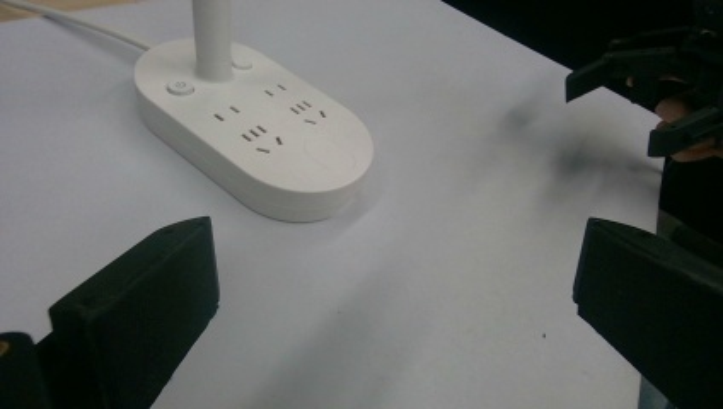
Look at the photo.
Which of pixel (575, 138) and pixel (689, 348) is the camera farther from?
pixel (575, 138)
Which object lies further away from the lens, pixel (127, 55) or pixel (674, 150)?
pixel (127, 55)
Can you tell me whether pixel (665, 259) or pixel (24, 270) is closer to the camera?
pixel (665, 259)
